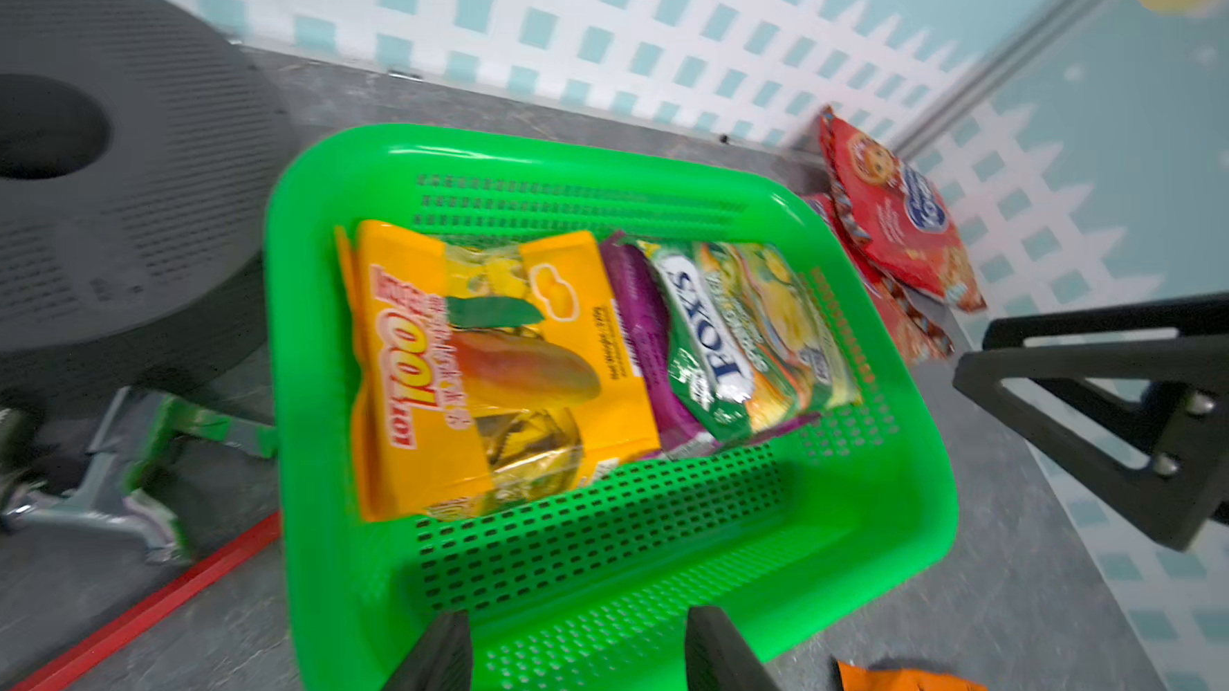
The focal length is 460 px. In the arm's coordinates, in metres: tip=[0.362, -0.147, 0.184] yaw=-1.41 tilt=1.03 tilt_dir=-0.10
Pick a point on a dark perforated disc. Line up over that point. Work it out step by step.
Dark perforated disc: at (97, 133)
Where the gripper would land: (439, 647)
Offset right in the image ≈ -0.198 m
Offset up in the image ≈ 0.204 m
Image right, in the arm's axes = (cos(yaw), sin(yaw)) = (cos(-1.41), sin(-1.41)) = (0.160, -0.987)
Image up, in the arm's axes = (-sin(yaw), cos(yaw)) = (0.987, 0.160)
Move = offset right × image right + offset up × image up = -0.198 × (0.160, -0.987) + 0.204 × (0.987, 0.160) = (0.170, 0.228) m
New position = tip + move = (0.362, -0.147) + (0.170, 0.228) = (0.532, 0.081) m
Distance to move = √(0.170² + 0.228²) = 0.284 m
Already lined up (within 0.02 m)? 0.284 ≥ 0.02, so no
